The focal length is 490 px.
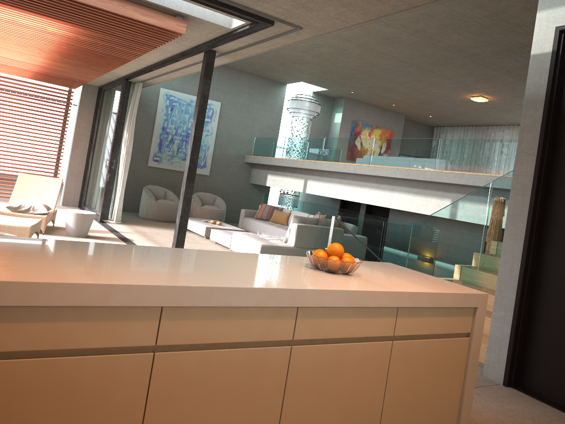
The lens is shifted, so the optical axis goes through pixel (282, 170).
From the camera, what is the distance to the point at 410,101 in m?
14.3

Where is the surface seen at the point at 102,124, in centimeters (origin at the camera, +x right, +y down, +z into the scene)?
(-401, -104, 1088)

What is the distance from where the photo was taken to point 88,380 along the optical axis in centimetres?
168

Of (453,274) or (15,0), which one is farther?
(453,274)

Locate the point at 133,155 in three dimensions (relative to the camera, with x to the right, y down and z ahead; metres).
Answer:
(-3.79, -0.40, 12.40)

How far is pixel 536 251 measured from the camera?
401 centimetres

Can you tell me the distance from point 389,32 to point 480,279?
189 inches

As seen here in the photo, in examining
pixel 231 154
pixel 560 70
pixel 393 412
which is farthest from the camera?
pixel 231 154

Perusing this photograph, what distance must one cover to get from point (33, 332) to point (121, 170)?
901cm

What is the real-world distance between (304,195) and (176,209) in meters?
4.40

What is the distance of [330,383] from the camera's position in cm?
225

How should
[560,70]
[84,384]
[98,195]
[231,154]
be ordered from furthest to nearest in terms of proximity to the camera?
[231,154]
[98,195]
[560,70]
[84,384]

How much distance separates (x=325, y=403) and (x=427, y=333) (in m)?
0.70

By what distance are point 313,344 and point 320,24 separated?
3445 millimetres

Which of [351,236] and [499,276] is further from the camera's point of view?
[351,236]

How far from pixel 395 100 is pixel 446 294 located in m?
12.4

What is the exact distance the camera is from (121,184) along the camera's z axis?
32.6ft

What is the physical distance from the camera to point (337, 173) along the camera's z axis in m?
10.8

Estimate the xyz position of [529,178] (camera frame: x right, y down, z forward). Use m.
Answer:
(2.05, 0.06, 4.05)

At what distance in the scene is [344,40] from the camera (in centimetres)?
954

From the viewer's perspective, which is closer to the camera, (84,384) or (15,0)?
(84,384)

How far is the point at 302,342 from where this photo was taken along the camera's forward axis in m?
2.18

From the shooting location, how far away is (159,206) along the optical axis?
1134cm
